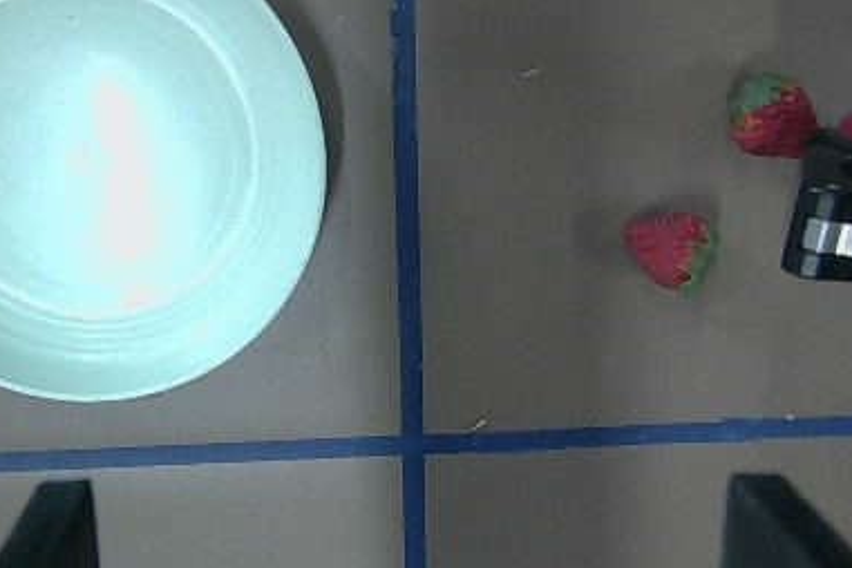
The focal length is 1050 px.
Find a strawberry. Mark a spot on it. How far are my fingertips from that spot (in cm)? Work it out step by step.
Where the fingertips would meet: pixel (408, 499), depth ~ 15.9 cm
Strawberry: pixel (676, 247), depth ~ 41.3 cm
Ahead = object depth - fingertip depth = 41.3 - 15.9 = 25.4 cm
Right of the fingertips ~ 12.4 cm
Down from the fingertips ~ -3.8 cm
Straight-line distance = sqrt(ahead**2 + right**2 + down**2) = sqrt(25.4**2 + 12.4**2 + (-3.8)**2) = 28.5 cm
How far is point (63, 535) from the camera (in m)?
0.127
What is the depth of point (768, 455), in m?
0.469
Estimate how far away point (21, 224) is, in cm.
43.4
